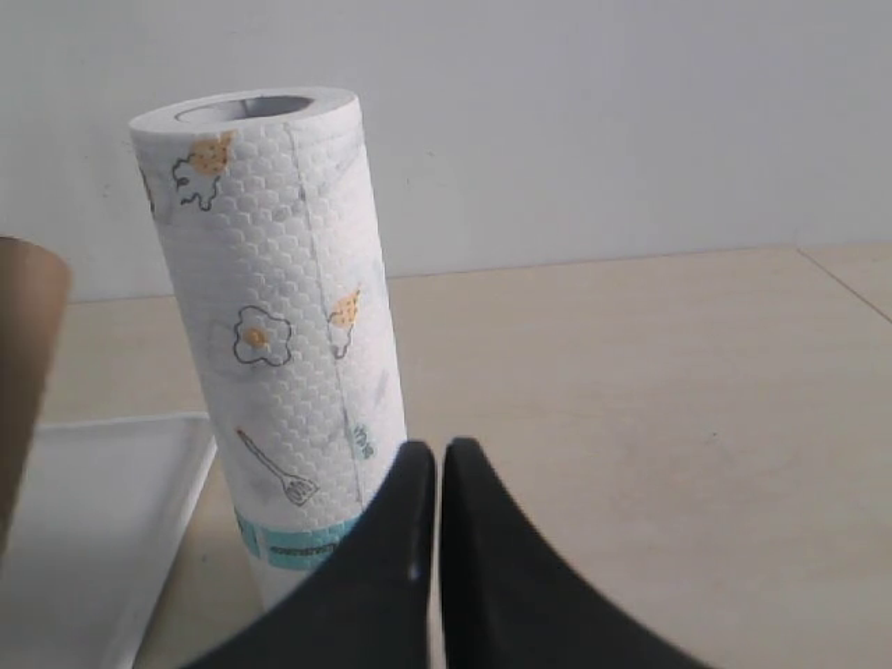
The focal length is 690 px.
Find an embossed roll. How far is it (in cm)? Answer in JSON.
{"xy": [258, 181], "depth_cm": 22.2}
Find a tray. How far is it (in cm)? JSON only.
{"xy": [113, 487], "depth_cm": 44.2}
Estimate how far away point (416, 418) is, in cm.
48.8
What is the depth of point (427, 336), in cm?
59.6
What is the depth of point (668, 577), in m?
0.349
